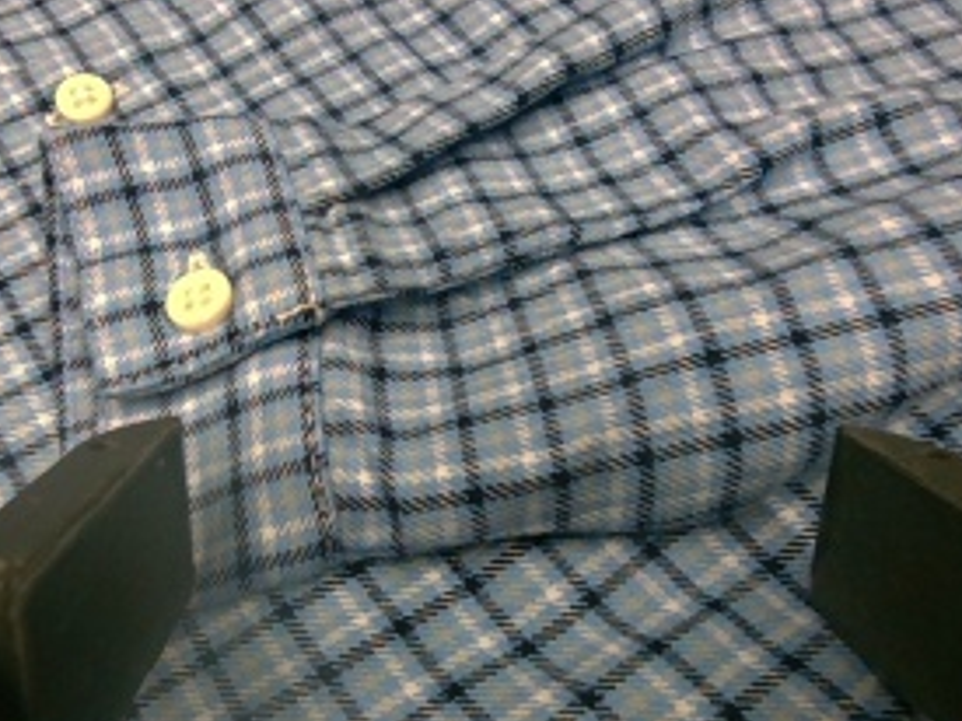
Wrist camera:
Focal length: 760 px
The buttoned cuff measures 3.4 cm across.
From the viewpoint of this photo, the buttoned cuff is 11.2 cm away.
